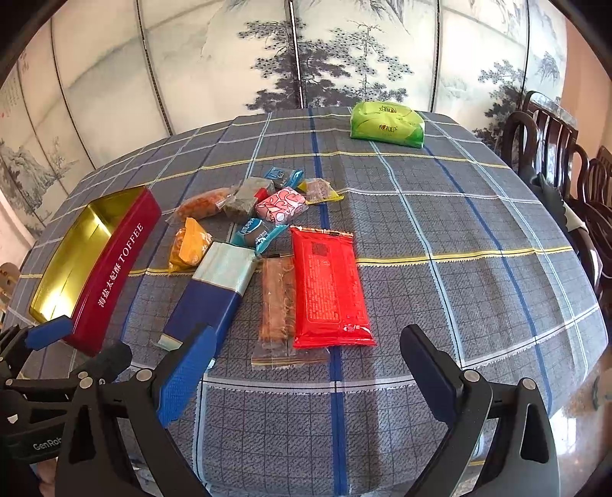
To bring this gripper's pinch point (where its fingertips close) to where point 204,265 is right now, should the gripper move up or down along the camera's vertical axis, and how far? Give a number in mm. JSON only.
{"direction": "up", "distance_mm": 30}

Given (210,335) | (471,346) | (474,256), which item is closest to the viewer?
(210,335)

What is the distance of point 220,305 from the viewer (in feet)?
0.605

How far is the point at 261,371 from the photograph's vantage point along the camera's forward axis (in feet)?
0.534

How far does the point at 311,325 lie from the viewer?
0.155 meters

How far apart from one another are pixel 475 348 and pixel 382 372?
8.8 centimetres

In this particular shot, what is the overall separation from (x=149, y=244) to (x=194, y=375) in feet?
0.825

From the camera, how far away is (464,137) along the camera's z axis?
0.413m

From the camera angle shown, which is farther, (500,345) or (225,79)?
(225,79)

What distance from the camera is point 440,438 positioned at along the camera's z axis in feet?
0.372

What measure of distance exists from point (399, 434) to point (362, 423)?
0.029 meters

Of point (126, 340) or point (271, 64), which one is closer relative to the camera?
point (126, 340)

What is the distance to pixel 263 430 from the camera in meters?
0.134

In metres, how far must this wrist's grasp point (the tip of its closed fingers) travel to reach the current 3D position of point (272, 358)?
0.054

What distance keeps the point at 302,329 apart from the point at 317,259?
62 millimetres

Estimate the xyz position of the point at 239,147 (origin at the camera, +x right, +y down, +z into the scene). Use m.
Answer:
(-0.131, -0.216, 0.405)

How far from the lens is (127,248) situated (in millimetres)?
230

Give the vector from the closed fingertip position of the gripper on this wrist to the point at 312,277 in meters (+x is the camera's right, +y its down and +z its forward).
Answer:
(0.003, -0.023, 0.051)

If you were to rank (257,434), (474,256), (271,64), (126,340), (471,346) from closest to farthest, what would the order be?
1. (257,434)
2. (471,346)
3. (126,340)
4. (474,256)
5. (271,64)

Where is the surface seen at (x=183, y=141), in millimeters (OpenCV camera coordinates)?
(-320, -305, 494)

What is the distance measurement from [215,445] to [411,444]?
14.2 centimetres

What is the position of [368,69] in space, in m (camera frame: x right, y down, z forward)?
(0.198, -0.609, 0.555)

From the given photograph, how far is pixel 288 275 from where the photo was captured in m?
0.194

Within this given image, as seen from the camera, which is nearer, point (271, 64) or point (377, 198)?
point (377, 198)

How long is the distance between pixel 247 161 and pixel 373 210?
22.9 centimetres

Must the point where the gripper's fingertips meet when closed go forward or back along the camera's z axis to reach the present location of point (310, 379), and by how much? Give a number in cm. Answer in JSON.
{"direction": "forward", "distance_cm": 2.8}

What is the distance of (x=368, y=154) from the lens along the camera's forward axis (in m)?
0.348
